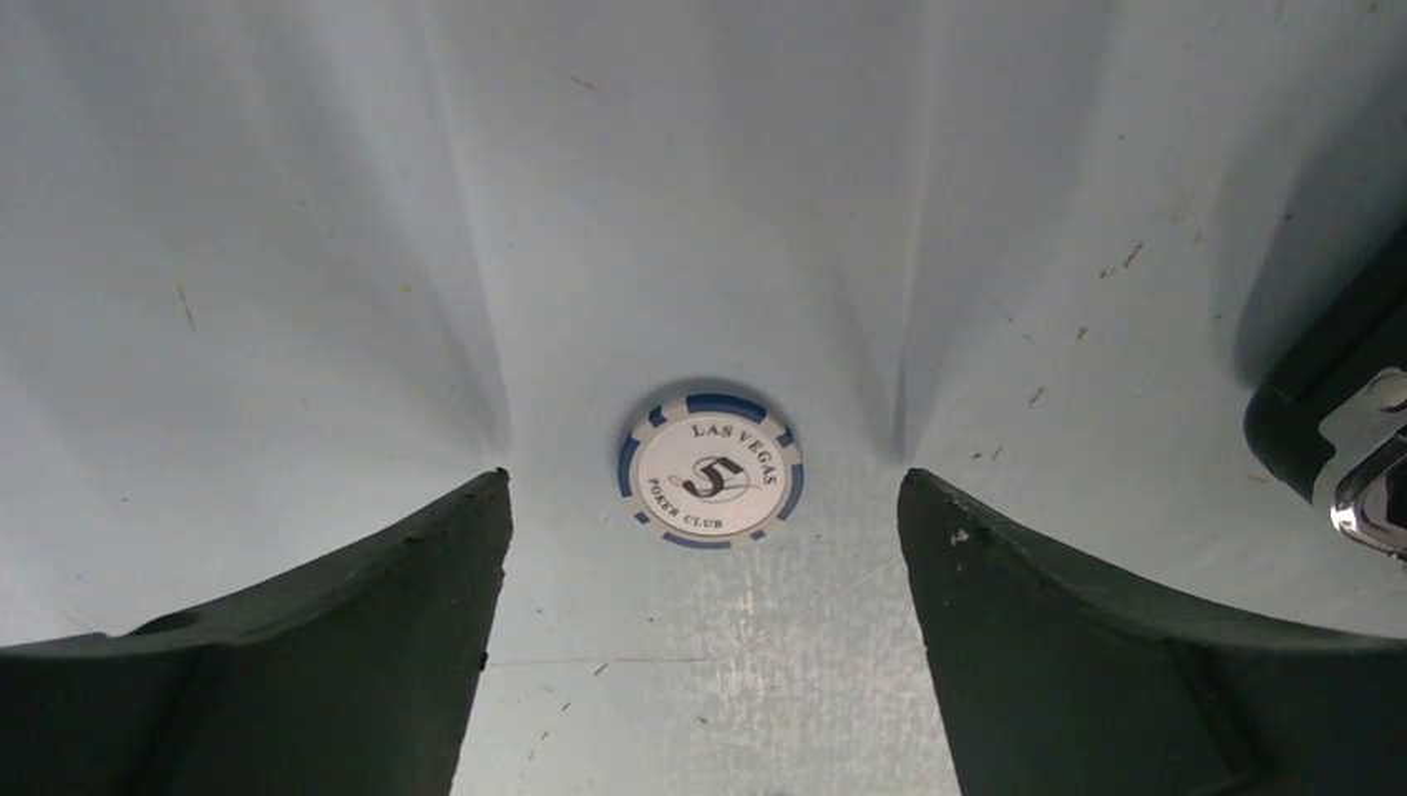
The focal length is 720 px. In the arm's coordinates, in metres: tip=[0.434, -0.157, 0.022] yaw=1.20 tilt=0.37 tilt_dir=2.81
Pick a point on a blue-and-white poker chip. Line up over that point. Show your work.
Blue-and-white poker chip: at (710, 473)
Where the gripper would land: (701, 471)
Error right in the image ≈ 0.002 m
Error up in the image ≈ 0.000 m
Image right, in the arm's axes = (cos(yaw), sin(yaw)) = (cos(1.20), sin(1.20)) = (0.362, 0.932)
Image up, in the arm's axes = (-sin(yaw), cos(yaw)) = (-0.932, 0.362)
Move = error right * image right + error up * image up = 0.002 * (0.362, 0.932) + 0.000 * (-0.932, 0.362) = (0.001, 0.002) m
Target = tip + move = (0.434, -0.157) + (0.001, 0.002) = (0.435, -0.155) m
Distance to move = sqrt(0.001^2 + 0.002^2) = 0.002 m
Lined up before moving (within 0.02 m)? 0.002 < 0.02, so yes
